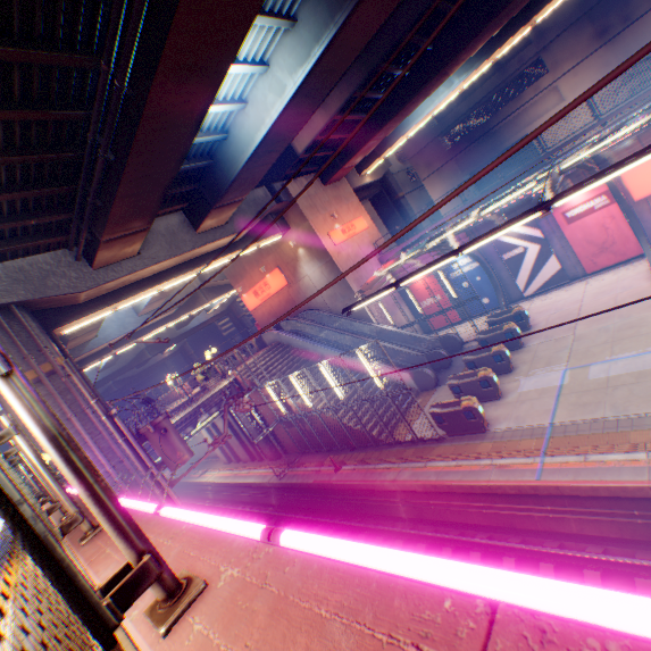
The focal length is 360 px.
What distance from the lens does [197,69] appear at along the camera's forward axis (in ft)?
28.7

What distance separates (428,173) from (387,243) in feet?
149

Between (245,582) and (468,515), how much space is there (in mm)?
12865

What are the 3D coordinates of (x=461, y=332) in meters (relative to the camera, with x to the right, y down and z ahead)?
(9.25, 0.42, 24.34)

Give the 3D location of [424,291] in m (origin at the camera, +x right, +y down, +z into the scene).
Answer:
(7.34, -2.56, 26.54)

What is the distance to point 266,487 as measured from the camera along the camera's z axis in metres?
22.3

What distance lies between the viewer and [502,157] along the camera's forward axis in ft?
6.28

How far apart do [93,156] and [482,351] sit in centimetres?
1660

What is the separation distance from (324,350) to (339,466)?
7487 millimetres

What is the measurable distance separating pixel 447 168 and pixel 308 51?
34.5m

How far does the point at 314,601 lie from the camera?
108cm

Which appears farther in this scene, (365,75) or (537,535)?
(365,75)

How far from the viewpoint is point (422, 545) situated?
1214 cm

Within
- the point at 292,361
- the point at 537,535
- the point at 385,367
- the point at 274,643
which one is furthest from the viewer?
the point at 292,361

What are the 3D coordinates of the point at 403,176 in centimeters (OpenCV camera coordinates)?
(1058, -2004, 4769)

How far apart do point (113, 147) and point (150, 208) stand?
3497 mm

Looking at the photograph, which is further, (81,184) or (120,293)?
(120,293)

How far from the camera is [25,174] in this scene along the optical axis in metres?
11.3

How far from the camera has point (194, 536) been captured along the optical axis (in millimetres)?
1996

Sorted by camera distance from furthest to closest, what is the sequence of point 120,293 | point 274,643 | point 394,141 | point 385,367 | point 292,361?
1. point 394,141
2. point 292,361
3. point 385,367
4. point 120,293
5. point 274,643

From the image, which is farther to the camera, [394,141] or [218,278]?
[218,278]

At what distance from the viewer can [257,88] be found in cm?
1308

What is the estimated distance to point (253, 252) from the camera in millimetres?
29710
